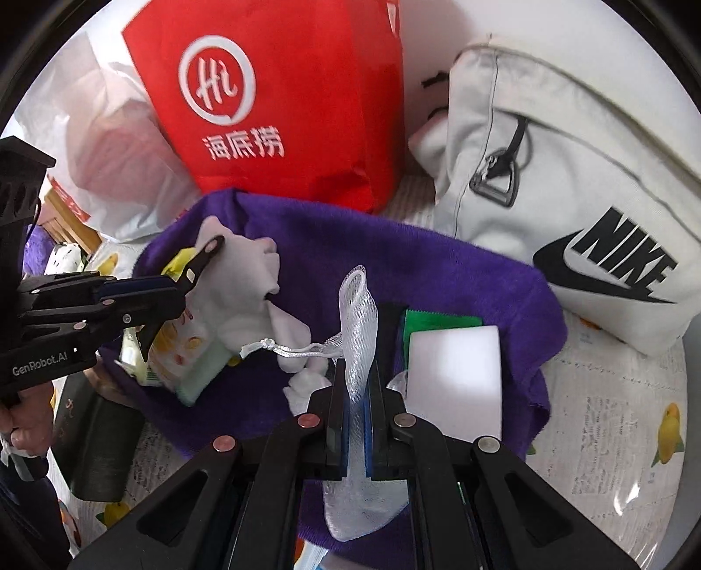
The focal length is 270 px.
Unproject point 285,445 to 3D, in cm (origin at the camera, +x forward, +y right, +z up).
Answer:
(6.6, -2.0, -4.1)

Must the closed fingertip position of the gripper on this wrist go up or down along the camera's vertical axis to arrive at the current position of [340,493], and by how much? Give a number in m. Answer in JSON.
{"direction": "down", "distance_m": 0.054}

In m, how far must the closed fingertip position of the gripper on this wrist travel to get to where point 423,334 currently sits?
0.042

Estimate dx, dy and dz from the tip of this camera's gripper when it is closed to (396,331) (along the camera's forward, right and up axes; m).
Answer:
(0.053, 0.026, 0.014)

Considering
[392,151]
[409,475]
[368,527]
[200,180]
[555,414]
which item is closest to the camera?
[409,475]

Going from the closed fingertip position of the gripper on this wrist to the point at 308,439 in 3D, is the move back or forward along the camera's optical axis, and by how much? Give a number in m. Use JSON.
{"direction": "back", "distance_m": 0.057}

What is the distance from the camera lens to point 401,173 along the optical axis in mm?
268

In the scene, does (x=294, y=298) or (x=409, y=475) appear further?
(x=294, y=298)

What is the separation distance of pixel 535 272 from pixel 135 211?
0.417 m

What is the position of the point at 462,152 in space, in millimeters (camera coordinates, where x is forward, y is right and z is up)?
(165, 77, 106)

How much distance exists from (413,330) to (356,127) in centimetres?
14.4

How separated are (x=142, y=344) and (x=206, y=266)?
0.066 meters

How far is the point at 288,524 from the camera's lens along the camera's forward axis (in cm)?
4.1

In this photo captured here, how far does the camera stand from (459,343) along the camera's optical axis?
0.437ft

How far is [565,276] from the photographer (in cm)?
14.6

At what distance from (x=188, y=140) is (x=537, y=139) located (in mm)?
301

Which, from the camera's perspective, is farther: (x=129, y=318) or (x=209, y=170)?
(x=209, y=170)

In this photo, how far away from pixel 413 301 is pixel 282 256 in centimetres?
11.6

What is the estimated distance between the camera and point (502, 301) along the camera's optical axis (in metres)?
0.168

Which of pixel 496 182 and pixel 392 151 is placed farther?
pixel 392 151

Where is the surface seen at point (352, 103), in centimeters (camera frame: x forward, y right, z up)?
(14.0, -0.2, 12.5)

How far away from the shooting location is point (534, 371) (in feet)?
0.399

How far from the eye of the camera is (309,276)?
21.2 cm

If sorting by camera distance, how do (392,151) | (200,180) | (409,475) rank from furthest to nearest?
(200,180)
(392,151)
(409,475)

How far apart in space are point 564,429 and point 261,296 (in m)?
0.228

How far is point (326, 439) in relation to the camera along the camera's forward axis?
7.4 cm

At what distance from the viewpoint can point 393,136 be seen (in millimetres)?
208
